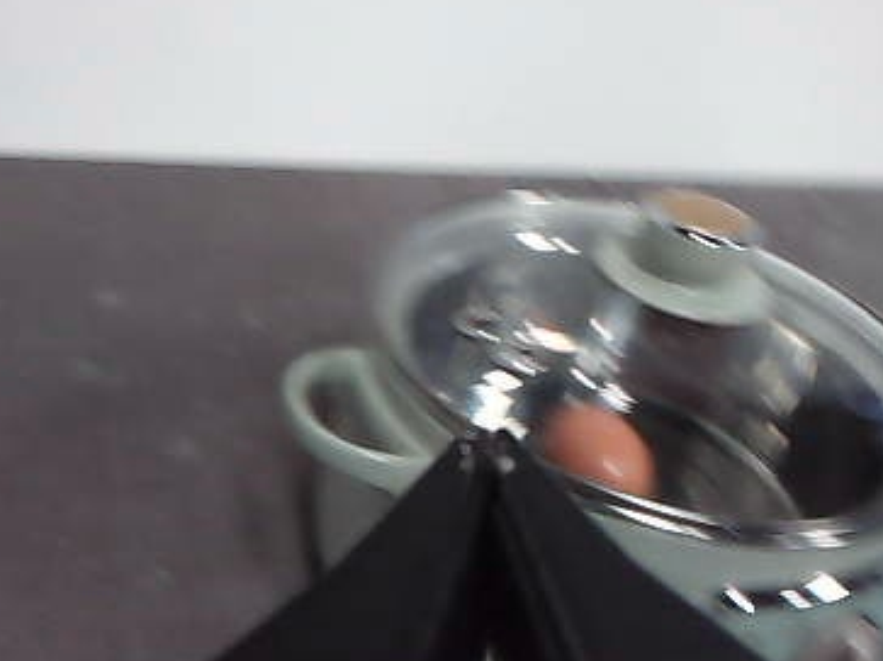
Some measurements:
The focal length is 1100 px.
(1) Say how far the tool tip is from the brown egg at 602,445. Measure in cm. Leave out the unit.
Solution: 33.5
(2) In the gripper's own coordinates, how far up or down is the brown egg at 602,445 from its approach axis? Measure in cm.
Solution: 16.9 down
